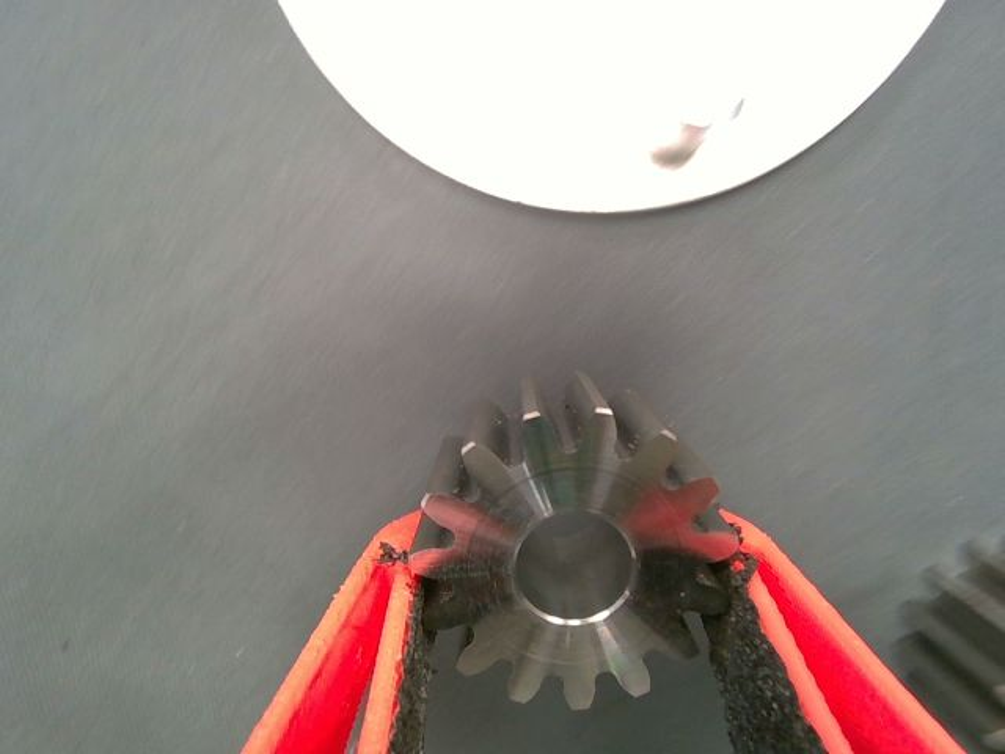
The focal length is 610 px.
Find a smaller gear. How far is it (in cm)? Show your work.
Position in the image: (575, 542)
Opposite edges: (473, 425), (647, 652)
Apparent size = sqrt((647 - 473)^2 + (652 - 425)^2) = 286 px
Real size ≈ 3.7 cm
Depth = focal length * real size / apparent size = 610 * 3.7 / 286 = 7.9 cm
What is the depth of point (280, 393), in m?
0.13
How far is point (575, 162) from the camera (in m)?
0.12
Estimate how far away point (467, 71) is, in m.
0.12
